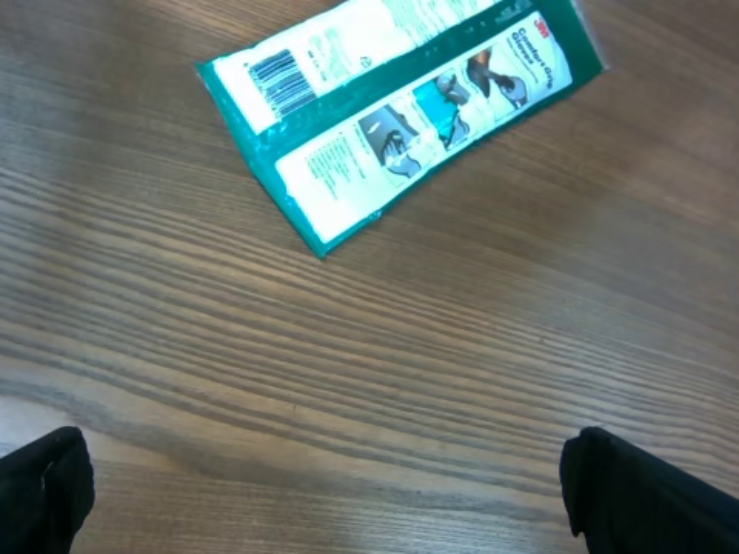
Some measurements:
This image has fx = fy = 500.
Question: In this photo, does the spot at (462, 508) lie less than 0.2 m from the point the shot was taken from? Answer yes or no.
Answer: No

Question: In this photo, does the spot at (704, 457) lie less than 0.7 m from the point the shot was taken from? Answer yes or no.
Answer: Yes

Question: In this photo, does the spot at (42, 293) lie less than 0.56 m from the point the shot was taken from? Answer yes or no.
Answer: Yes

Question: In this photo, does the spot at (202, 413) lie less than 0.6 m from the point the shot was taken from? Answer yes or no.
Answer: Yes

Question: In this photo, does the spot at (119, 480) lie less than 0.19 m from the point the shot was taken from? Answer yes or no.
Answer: No

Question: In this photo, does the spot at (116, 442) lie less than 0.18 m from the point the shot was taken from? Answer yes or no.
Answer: No

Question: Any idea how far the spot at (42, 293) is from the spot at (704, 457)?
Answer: About 0.509 m

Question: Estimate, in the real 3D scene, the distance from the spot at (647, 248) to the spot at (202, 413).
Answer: About 0.365 m

